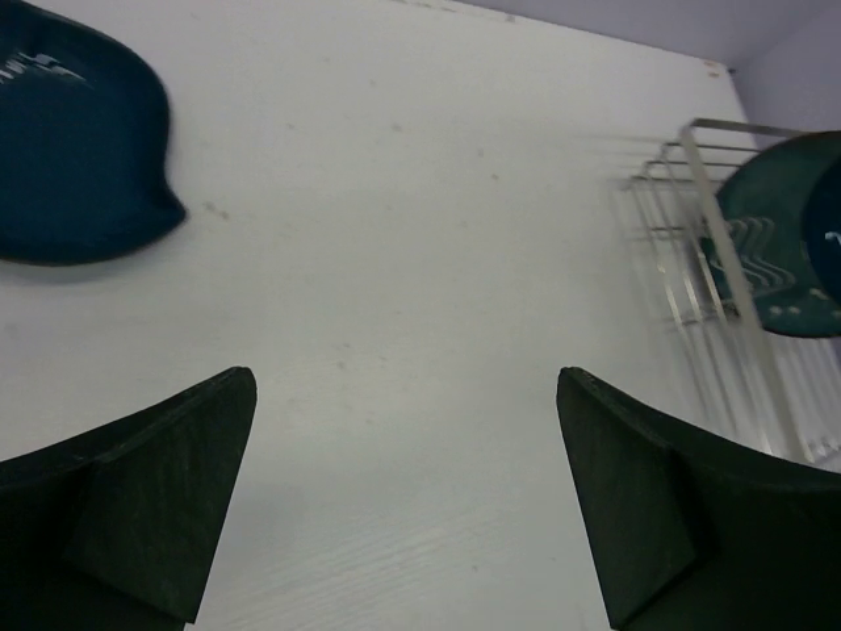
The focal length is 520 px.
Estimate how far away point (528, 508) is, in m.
0.417
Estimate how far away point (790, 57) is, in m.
0.771
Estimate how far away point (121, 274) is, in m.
0.320
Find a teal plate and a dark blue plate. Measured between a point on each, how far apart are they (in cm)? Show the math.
Teal plate: pixel (764, 200), depth ≈ 53.4 cm
Dark blue plate: pixel (86, 197), depth ≈ 29.4 cm
Gap across the image ≈ 55.7 cm
Depth gap = 53.4 - 29.4 = 24.0 cm
Total distance = sqrt(gap across the image^2 + depth gap^2) = sqrt(55.7^2 + 24.0^2) = 60.7 cm
